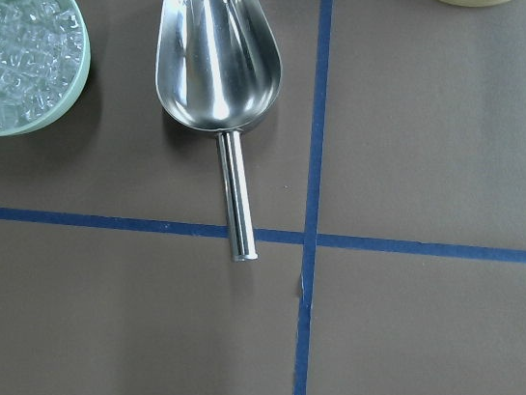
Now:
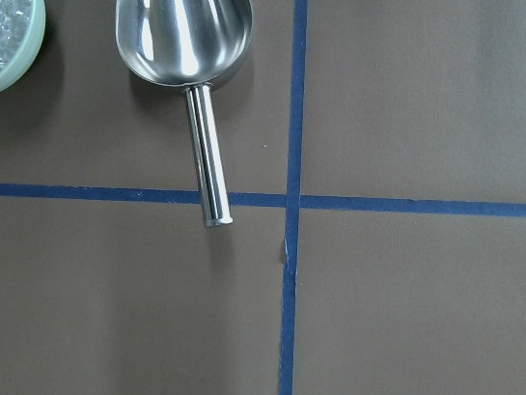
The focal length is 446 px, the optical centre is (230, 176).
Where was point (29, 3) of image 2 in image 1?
[78, 49]
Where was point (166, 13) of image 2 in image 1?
[199, 60]
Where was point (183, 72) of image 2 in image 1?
[215, 117]
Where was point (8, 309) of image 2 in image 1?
[36, 330]
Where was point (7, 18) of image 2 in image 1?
[55, 60]
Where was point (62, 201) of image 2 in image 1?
[93, 229]
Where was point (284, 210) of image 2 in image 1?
[301, 246]
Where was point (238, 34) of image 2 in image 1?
[266, 84]
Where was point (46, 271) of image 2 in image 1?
[75, 296]
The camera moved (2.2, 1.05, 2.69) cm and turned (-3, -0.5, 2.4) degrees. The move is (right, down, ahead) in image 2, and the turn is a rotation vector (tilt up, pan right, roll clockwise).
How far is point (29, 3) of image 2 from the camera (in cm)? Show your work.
Match in image 1: (78, 49)
Lens distortion: small
With the camera's turn undone = (78, 49) rotated by (3, 0.5, -2.4) degrees = (74, 30)
Shift in x = 74 - 29 = 45 px
Pixels from centre = 74 - 230 = -156 px
Depth = (focal length * move right - pixels from centre * move ahead) / shift = (446 * 2.2 - (-156) * 2.69) / 45 = (981.2 - (-419.64)) / 45 = 1400.84 / 45 = 31.1 cm
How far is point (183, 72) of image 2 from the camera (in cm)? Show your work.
Match in image 1: (215, 117)
Lens distortion: small
With the camera's turn undone = (215, 117) rotated by (3, 0.5, -2.4) degrees = (216, 94)
Shift in x = 216 - 183 = 33 px
Pixels from centre = 216 - 230 = -14 px
Depth = (focal length * move right - pixels from centre * move ahead) / shift = (446 * 2.2 - (-14) * 2.69) / 33 = (981.2 - (-37.66)) / 33 = 1018.86 / 33 = 30.9 cm
